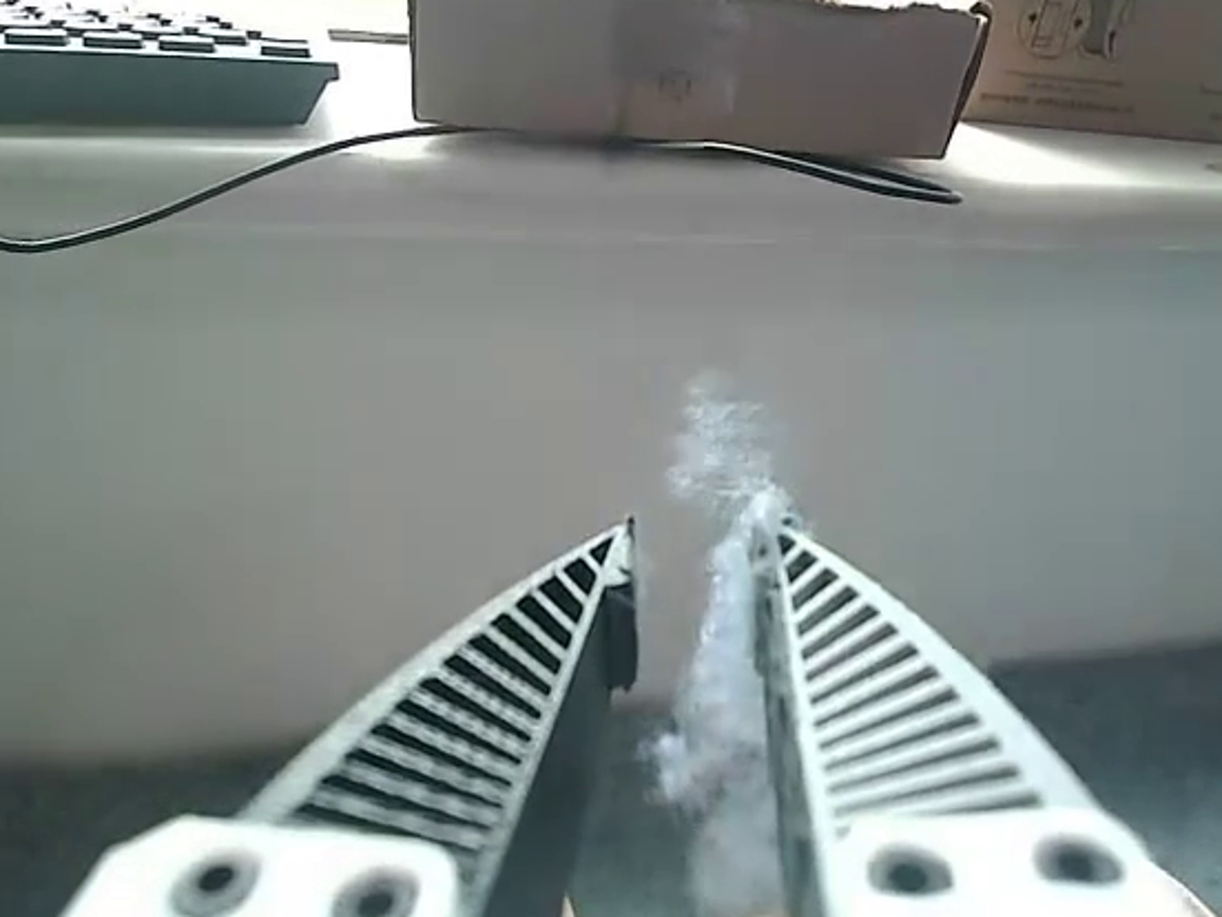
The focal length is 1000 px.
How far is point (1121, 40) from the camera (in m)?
0.407
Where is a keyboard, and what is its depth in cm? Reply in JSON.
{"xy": [127, 74], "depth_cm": 29.1}
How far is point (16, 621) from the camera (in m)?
0.389
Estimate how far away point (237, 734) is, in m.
0.438
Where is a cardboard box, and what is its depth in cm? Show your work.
Location: (669, 69)
Endpoints: (408, 37), (975, 87)
Apparent size = sqrt((975 - 408)^2 + (87 - 37)^2) = 569 px
Real size: about 17.9 cm
Depth = focal length * real size / apparent size = 1000 * 17.9 / 569 = 31.5 cm
